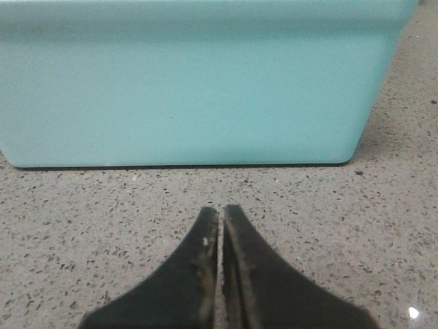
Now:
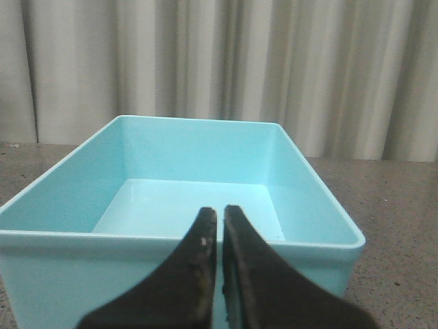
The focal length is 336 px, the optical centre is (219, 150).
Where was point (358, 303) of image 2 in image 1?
[391, 119]
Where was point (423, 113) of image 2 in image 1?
out of view
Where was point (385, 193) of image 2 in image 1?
[420, 27]
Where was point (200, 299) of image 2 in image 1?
on the gripper
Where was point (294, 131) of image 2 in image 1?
out of view
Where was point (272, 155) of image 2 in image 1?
out of view
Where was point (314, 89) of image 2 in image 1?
out of view
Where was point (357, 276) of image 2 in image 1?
[389, 96]
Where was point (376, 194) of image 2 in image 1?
[410, 28]
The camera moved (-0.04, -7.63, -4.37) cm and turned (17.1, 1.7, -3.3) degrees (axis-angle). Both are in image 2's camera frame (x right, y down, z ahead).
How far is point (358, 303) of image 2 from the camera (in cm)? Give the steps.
Match in image 1: (391, 119)
Lens distortion: small
Corrected for the turn = (391, 119) rotated by (-17.1, -1.7, 3.3) degrees = (381, 230)
Shift in y = 230 - 303 = -73 px
Pixels from centre = 230 - 150 = 80 px
Depth = (focal length × move down - pixels from centre × move ahead) / shift = (336 × (-7.63) - 80 × (-4.37)) / (-73) = (-2563.68 - (-349.6)) / (-73) = -2214.08 / (-73) = 30.3 cm
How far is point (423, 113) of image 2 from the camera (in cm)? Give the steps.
Match in image 1: out of view, so can't triangulate
Estimated depth ≈ 66.9 cm
